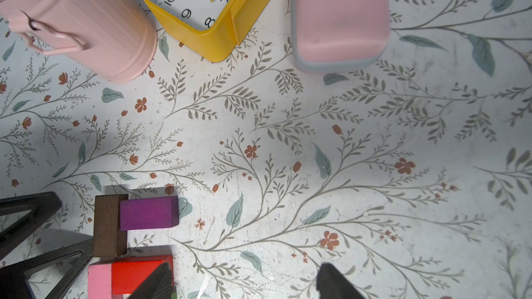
(1) Distance from the end of the fingers to the brown block @ (110, 225), please.
Solution: Approximately 186 millimeters
